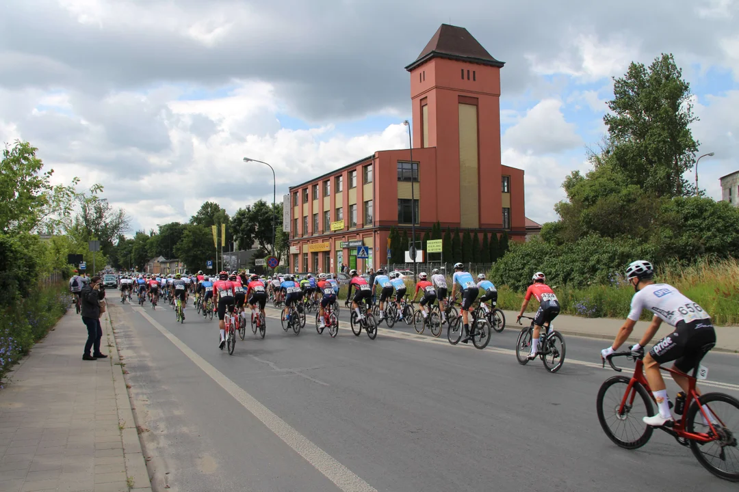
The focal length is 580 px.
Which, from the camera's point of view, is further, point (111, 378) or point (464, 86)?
point (464, 86)

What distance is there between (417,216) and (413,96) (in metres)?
12.5

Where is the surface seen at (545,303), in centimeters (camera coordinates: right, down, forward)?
(288, 94, 959)

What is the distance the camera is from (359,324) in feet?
50.2

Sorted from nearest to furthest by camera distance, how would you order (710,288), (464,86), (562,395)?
(562,395) → (710,288) → (464,86)

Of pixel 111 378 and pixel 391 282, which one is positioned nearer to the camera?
pixel 111 378

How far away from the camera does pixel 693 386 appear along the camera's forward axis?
4.76 meters

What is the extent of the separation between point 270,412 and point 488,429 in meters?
2.66

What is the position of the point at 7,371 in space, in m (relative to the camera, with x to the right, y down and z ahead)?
(-5.75, 2.00, 9.29)

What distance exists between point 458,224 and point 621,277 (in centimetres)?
3491

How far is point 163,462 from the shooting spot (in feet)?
17.6

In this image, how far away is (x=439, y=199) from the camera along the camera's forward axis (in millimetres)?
55000

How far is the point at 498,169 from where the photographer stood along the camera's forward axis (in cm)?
5803

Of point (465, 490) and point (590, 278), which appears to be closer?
point (465, 490)

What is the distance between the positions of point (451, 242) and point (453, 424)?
47.8 m

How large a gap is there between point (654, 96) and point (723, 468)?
4460cm

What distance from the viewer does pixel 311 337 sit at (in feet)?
51.1

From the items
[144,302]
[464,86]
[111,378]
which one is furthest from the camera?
[464,86]

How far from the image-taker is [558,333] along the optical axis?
9711 millimetres

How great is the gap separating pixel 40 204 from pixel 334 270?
46.0 m

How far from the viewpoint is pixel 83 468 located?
4.87 metres

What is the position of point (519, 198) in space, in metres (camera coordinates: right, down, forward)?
(15.44, -4.91, 60.34)

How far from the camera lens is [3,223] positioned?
13.5 metres
